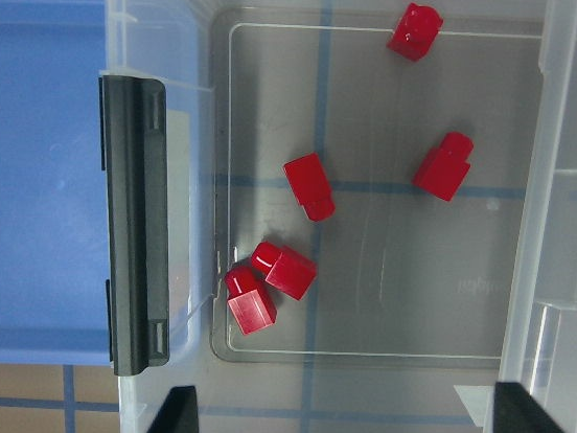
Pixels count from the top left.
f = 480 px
### How much distance separates the camera from pixel (521,16)?
The photo places pixel (521,16) at a depth of 396 mm.

### How far from the camera would you say pixel (56,430) is?
Pixel (56,430) has a depth from the camera of 498 mm.

### Estimate how far from the lens pixel (372,214) is.
The distance from the camera to pixel (372,214) is 441 mm.

### How far is pixel (372,214) located from pixel (398,275)?
The segment joining pixel (372,214) and pixel (398,275) has a length of 62 mm.

